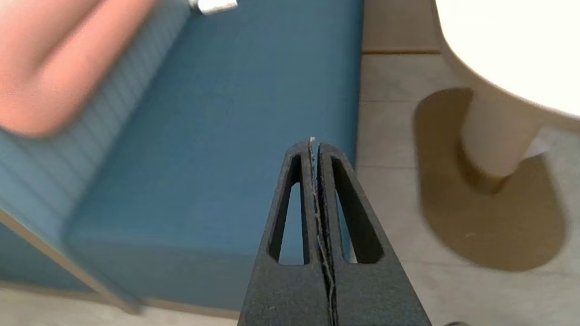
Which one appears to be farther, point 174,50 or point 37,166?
point 174,50

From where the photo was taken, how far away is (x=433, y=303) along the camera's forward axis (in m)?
0.945

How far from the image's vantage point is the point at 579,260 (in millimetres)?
987

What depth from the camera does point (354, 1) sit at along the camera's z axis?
3.467 feet

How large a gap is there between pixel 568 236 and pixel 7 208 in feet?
4.251

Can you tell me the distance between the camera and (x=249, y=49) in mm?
948

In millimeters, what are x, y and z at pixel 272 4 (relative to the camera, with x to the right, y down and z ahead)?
(-52, -461, 1076)

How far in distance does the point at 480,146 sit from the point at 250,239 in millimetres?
752

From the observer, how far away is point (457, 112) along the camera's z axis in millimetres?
1339

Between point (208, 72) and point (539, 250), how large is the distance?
986 millimetres

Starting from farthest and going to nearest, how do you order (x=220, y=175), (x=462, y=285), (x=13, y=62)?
(x=462, y=285) > (x=220, y=175) > (x=13, y=62)

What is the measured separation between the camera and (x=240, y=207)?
64.3 cm

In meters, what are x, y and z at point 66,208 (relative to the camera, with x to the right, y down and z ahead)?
(-0.412, 0.083, 0.662)

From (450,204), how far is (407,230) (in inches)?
6.27

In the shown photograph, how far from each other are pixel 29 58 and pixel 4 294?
94.4 centimetres

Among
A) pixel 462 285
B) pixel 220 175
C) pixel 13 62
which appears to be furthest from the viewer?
pixel 462 285

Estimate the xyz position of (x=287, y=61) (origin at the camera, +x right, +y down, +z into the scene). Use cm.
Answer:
(-0.6, -24.7, 89.8)

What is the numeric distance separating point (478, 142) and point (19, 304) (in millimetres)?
1420

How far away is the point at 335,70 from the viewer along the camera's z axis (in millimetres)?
860

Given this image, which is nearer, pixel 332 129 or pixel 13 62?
pixel 13 62

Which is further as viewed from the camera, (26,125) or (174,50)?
(174,50)

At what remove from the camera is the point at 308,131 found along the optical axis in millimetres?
744

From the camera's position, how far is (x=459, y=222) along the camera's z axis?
107.4cm
